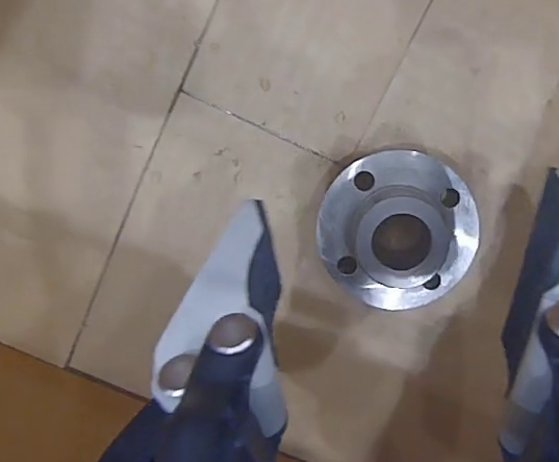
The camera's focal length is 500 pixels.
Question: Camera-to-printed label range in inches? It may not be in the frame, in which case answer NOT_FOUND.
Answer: NOT_FOUND

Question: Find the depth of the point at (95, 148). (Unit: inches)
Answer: 7.2 inches

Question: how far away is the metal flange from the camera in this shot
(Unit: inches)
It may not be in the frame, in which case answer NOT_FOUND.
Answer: 6.7 inches

